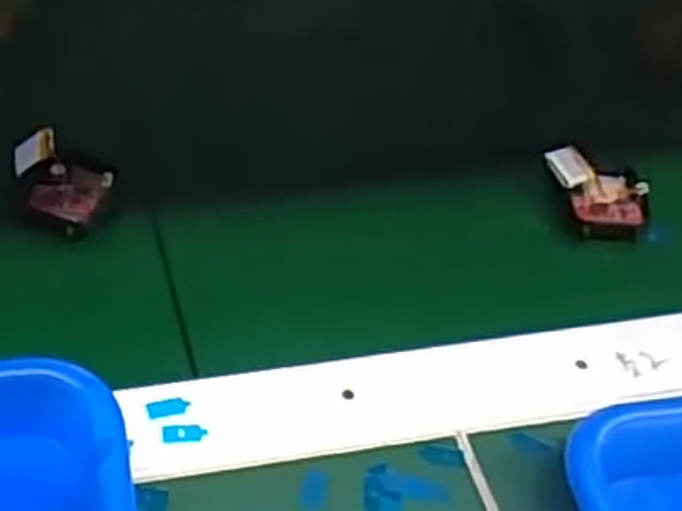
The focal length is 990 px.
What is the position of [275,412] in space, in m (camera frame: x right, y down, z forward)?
(-0.026, 0.060, 0.379)

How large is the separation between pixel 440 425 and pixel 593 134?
3.846 ft

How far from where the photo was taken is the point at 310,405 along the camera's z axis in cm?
38.4

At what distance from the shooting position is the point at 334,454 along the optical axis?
14.68 inches

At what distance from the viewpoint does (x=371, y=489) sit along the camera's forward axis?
367 mm

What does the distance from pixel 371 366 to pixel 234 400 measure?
59mm

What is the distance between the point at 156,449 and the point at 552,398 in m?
0.156

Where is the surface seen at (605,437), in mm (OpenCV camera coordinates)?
(90, 65, 369)

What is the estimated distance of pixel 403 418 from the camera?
38.9cm

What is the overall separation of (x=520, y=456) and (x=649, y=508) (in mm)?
47

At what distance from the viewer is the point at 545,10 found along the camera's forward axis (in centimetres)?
147.2

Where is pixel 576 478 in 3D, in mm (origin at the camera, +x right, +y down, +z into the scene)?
(79, 78, 359)

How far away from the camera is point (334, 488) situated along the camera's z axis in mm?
364

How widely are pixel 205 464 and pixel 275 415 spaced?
1.34 inches

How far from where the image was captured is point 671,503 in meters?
0.384

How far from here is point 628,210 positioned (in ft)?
1.574

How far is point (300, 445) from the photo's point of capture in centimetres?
37.3
